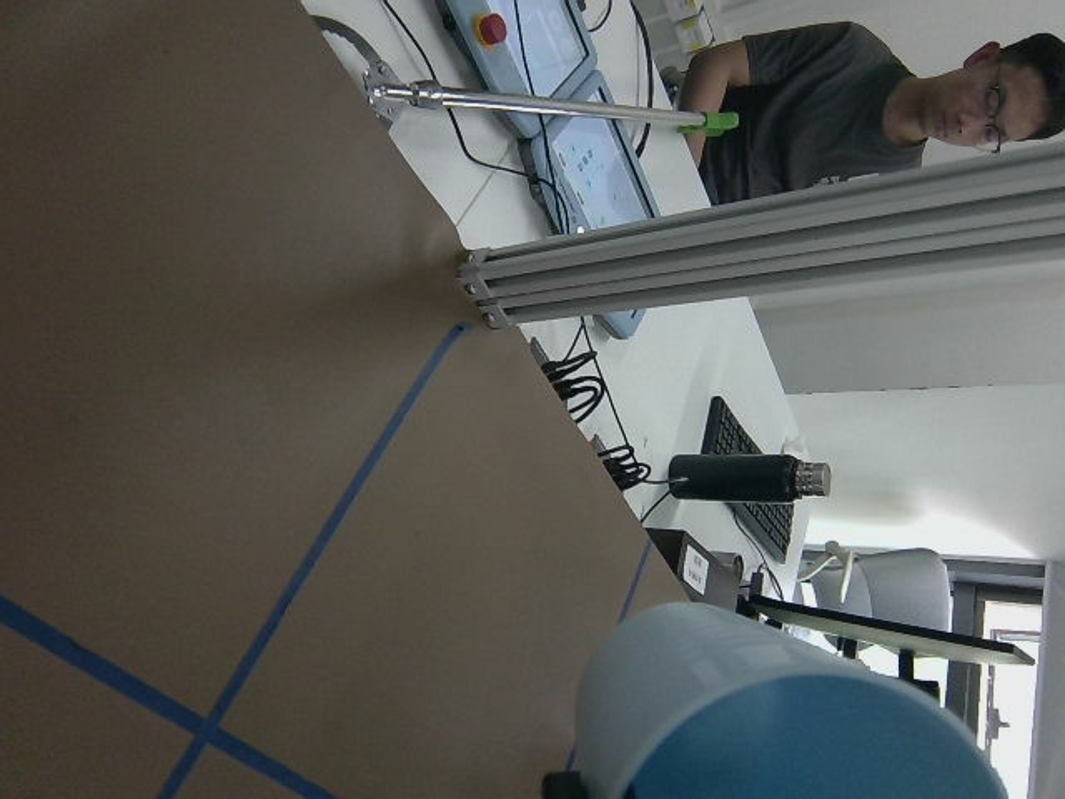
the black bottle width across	0.2 feet.
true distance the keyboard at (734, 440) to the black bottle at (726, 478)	1.1 feet.
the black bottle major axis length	0.8 feet.
